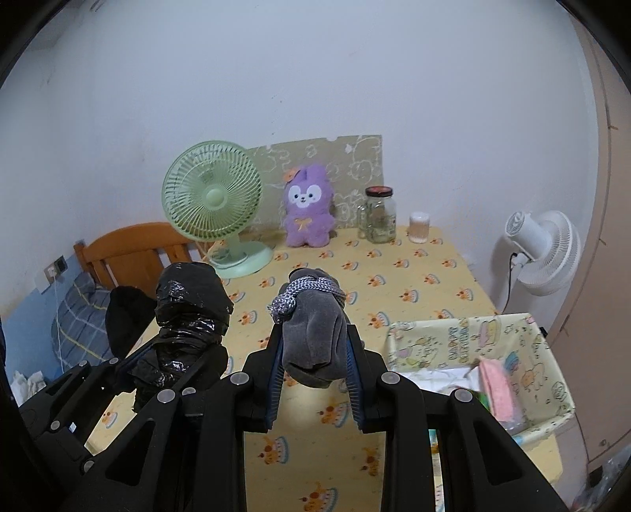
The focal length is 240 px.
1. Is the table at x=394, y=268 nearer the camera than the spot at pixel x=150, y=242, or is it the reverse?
table at x=394, y=268
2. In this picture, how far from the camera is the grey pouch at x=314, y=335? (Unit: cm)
9.7
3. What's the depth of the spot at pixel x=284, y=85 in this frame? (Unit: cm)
52.8
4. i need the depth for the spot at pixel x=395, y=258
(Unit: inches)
21.9
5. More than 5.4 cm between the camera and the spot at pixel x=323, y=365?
Yep.
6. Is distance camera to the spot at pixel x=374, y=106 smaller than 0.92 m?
Yep.
